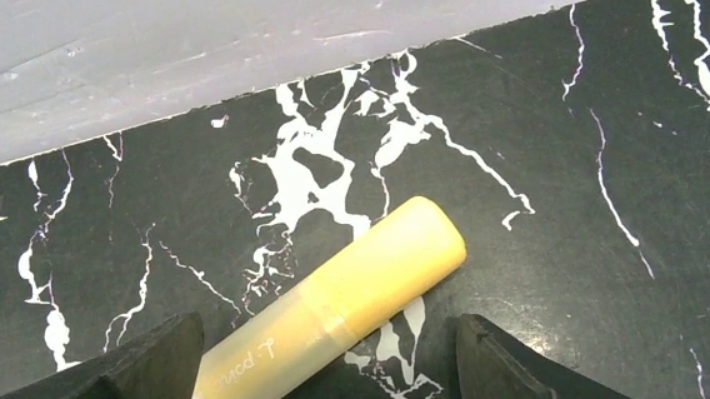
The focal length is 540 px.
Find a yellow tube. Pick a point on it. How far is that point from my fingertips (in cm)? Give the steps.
Where the fingertips would meet: pixel (324, 326), depth ≈ 14.9 cm
Yellow tube: pixel (409, 250), depth ≈ 14.9 cm
Forward = object depth - fingertip depth = 14.9 - 14.9 = 0.0 cm
Right of the fingertips ≈ 2.3 cm
Down from the fingertips ≈ -2.1 cm
Straight-line distance = √(forward² + right² + down²) = √(0.0² + 2.3² + (-2.1)²) = 3.1 cm
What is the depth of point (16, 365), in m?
0.176
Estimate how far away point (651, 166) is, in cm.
16.4
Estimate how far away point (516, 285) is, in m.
0.163
